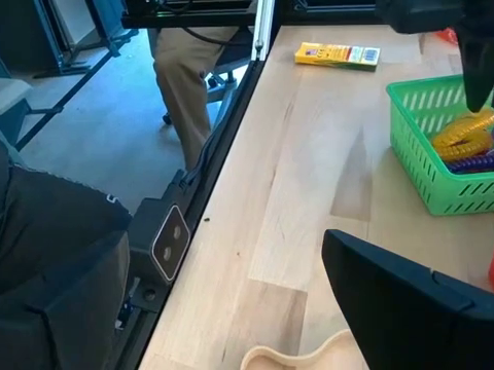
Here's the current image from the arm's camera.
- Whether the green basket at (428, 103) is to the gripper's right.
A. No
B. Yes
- B. Yes
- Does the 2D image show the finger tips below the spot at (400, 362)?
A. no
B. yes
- A. no
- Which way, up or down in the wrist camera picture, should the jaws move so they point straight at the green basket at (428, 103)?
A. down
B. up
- B. up
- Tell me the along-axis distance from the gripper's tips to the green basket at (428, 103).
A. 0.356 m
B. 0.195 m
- B. 0.195 m
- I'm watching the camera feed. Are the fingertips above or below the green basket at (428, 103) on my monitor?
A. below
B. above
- A. below
